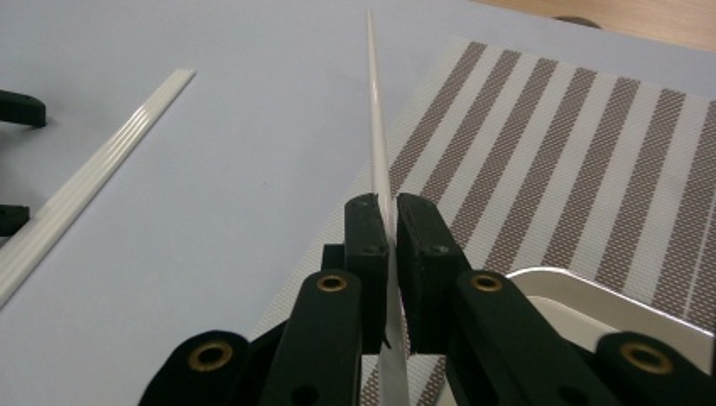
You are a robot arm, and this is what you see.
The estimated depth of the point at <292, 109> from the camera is 245mm.
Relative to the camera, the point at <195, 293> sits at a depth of 194mm.
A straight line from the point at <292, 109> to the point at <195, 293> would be 129mm long.
